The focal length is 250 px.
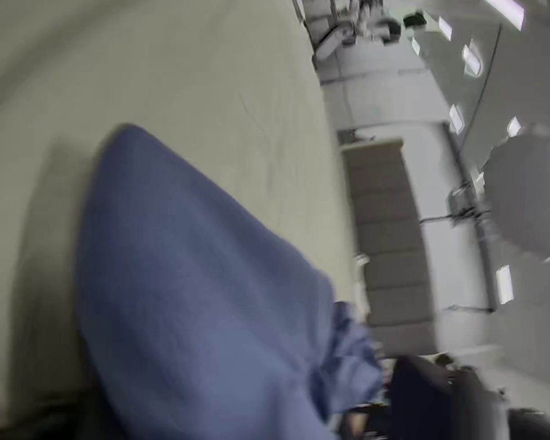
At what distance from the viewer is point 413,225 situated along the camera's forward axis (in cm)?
109.4

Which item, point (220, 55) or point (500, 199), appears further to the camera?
point (500, 199)

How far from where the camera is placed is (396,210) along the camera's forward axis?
1.149m

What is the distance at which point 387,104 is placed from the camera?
2.759 metres

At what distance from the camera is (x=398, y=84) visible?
9.291 ft

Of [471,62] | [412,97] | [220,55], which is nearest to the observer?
[220,55]

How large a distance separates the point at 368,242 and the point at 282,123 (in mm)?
947

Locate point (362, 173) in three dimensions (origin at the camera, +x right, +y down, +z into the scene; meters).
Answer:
(0.462, -0.258, 1.296)

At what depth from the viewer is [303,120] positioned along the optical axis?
491 mm

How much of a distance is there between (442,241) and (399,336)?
546.4cm

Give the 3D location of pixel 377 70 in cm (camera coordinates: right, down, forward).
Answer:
(140.3, -217.2, 304.6)

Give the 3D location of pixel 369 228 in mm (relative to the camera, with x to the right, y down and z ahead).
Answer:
(451, 38, 1162)

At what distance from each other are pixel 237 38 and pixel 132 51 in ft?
0.515

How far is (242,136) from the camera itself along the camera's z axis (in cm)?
19.8

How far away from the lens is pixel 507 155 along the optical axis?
1.121 meters

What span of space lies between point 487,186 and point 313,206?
4.967ft

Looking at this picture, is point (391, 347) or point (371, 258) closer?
point (391, 347)

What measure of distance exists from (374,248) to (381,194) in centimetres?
28.7

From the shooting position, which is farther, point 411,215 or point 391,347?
point 411,215

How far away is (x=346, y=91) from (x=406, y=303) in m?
3.002

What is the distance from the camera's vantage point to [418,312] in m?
0.933

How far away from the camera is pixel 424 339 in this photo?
0.873 metres

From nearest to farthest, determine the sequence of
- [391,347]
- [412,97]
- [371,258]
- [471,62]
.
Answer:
1. [391,347]
2. [371,258]
3. [412,97]
4. [471,62]
